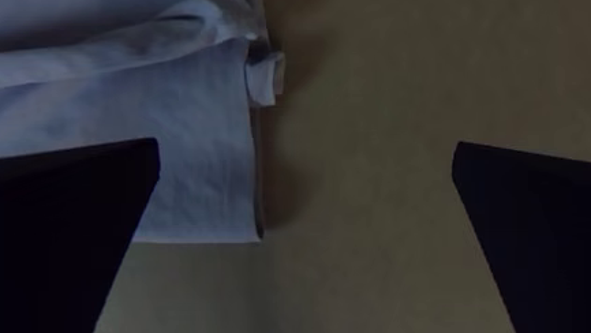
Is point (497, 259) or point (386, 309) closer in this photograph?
point (497, 259)

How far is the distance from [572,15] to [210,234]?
0.28 metres

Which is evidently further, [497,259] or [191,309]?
[191,309]

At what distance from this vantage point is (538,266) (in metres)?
0.08

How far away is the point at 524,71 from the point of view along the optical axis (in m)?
0.27

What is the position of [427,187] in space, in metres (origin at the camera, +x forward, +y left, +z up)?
(0.280, -0.079, -0.015)

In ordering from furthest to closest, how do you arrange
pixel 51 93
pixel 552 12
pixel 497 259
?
1. pixel 51 93
2. pixel 552 12
3. pixel 497 259

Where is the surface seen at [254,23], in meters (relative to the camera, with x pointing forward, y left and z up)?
(0.259, 0.024, 0.081)

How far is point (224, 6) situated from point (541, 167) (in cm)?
21.7

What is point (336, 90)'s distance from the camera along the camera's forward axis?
28.0cm

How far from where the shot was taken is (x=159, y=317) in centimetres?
29.6

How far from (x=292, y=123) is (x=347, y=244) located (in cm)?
8.2

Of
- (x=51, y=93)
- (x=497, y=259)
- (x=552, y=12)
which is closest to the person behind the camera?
(x=497, y=259)

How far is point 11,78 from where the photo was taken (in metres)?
0.28

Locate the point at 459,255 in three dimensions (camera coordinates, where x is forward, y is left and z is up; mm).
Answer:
(281, -100, -60)

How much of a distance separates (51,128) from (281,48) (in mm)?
168

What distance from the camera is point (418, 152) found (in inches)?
10.97

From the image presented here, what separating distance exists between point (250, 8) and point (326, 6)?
50 mm

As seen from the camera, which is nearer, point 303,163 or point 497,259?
point 497,259

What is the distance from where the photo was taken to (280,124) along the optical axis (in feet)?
0.93

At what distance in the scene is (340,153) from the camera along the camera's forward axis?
11.10 inches

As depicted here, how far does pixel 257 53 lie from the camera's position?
0.895ft
